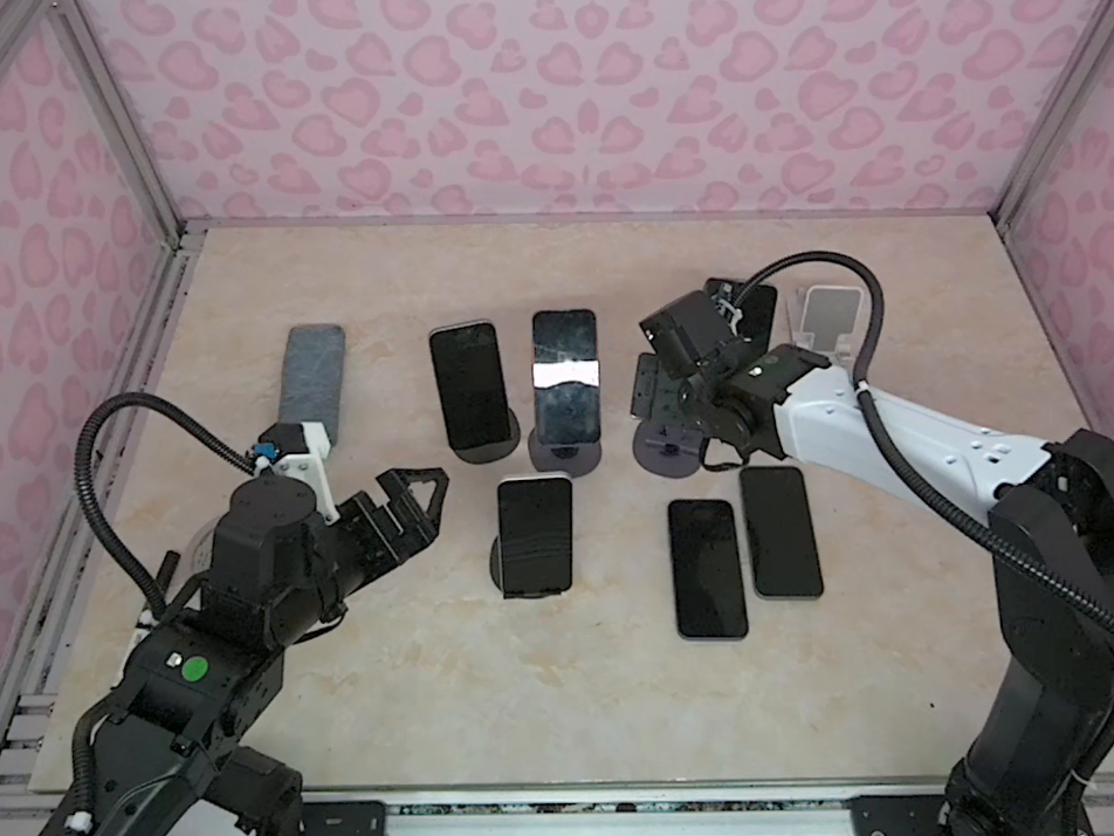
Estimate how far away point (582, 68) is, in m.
1.086
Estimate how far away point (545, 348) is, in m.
0.932
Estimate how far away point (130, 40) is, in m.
1.037
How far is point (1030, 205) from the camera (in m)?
1.222
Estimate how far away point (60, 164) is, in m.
1.010
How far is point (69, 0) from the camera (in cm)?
96.6
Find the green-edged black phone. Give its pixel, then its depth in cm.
(776, 499), 94.8 cm
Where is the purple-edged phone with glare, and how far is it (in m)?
(566, 371), 0.944 m
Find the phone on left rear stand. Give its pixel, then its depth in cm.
(468, 363), 91.3 cm
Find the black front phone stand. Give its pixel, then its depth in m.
(506, 594), 0.861 m
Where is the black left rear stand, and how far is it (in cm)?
(489, 452), 100.2 cm
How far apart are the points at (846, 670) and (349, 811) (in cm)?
48.0
